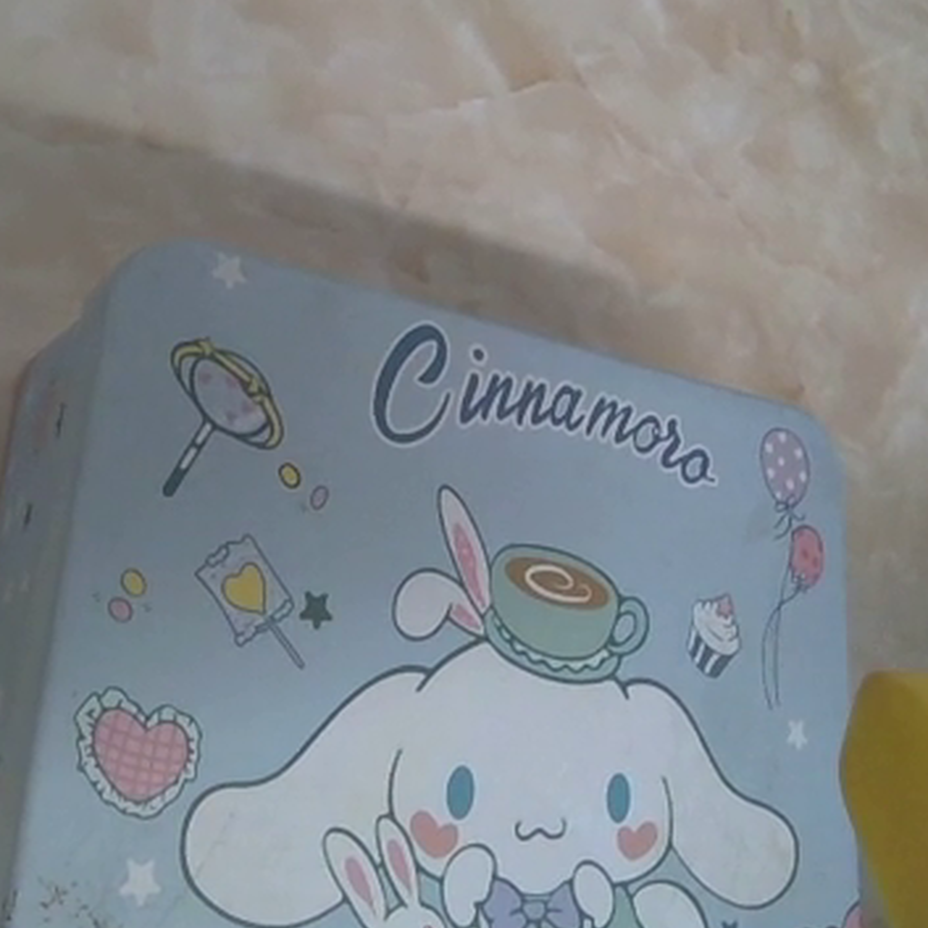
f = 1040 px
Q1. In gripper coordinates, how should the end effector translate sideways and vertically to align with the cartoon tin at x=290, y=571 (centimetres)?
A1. left 0.7 centimeters, down 3.4 centimeters

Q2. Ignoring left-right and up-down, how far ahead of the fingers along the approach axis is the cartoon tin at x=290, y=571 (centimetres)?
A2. 6.3 centimeters

